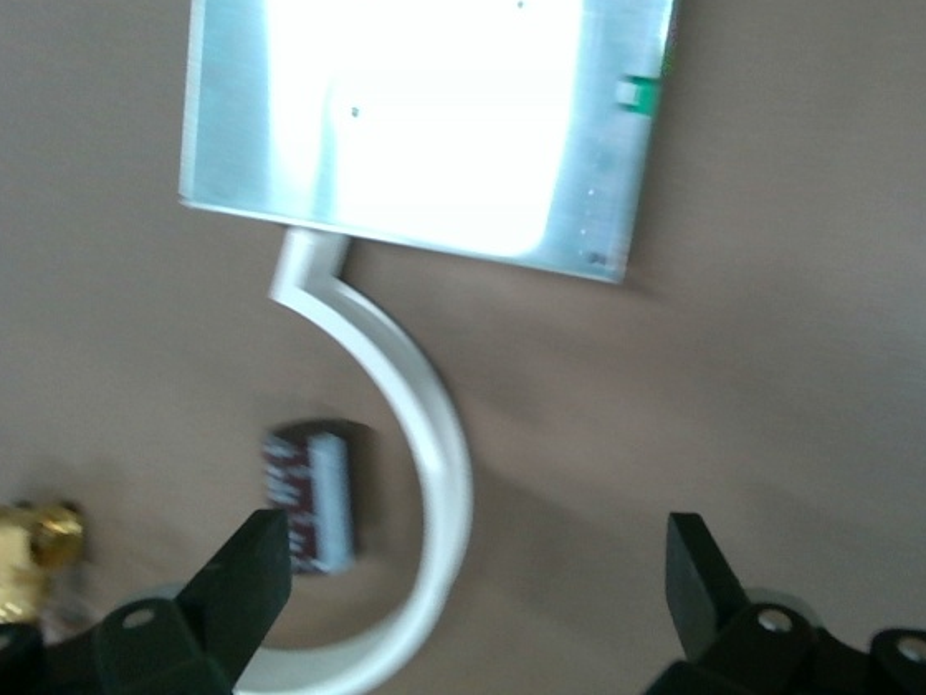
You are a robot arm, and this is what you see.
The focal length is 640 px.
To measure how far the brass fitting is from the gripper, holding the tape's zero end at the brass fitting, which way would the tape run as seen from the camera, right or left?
right

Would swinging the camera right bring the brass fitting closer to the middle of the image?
no

